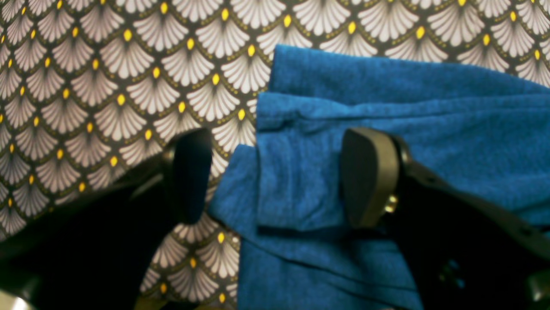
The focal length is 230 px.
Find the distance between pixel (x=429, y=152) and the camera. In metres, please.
0.133 metres.
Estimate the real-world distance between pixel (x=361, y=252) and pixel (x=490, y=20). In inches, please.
6.1 inches.
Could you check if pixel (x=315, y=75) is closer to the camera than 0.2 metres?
Yes.
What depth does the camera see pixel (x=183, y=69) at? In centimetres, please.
14.9 centimetres.
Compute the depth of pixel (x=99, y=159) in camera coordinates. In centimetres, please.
15.4 centimetres.
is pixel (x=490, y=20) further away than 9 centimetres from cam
Yes.
